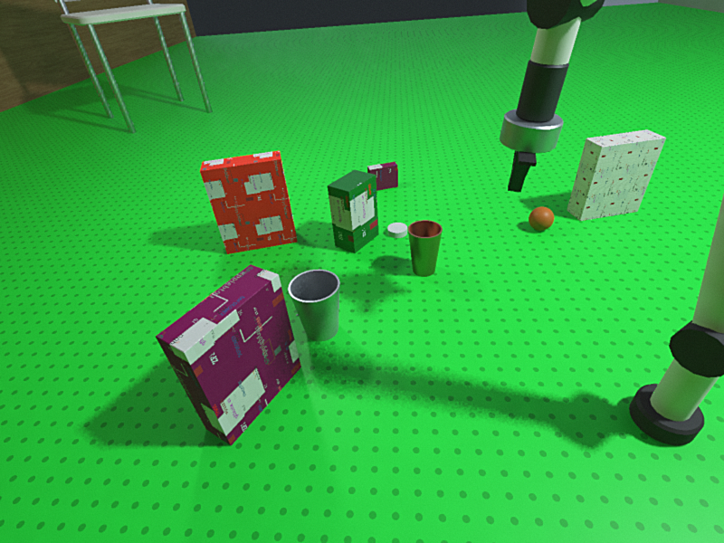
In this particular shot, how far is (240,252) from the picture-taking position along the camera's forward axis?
3.299 feet

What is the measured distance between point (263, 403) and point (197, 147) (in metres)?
1.336

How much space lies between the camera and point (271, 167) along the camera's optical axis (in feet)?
2.944

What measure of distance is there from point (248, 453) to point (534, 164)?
57.2 cm

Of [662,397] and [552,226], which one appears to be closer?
[662,397]

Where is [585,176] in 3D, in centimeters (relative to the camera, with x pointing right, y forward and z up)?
(53.3, 96.0, 22.5)

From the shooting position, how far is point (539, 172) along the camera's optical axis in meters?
1.243

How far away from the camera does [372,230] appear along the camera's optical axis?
992 millimetres

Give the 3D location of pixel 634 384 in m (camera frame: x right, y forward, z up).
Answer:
(0.425, 0.629, -0.176)

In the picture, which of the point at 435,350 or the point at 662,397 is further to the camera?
the point at 435,350

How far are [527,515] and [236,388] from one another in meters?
0.408

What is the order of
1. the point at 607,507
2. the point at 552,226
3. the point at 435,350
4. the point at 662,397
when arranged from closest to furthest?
the point at 607,507 < the point at 662,397 < the point at 435,350 < the point at 552,226

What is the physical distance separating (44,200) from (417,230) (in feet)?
4.170

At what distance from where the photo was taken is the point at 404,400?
0.635m

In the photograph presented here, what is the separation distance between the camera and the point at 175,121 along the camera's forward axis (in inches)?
77.52

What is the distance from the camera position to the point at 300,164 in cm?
142.9

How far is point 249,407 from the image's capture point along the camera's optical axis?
0.605 meters

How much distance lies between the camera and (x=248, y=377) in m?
0.584

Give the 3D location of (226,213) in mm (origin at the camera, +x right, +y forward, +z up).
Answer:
(-314, 937, 136)

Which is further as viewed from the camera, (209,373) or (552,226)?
(552,226)

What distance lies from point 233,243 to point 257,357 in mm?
472

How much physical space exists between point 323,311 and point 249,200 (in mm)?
386

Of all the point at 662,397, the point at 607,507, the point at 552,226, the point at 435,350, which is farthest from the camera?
the point at 552,226
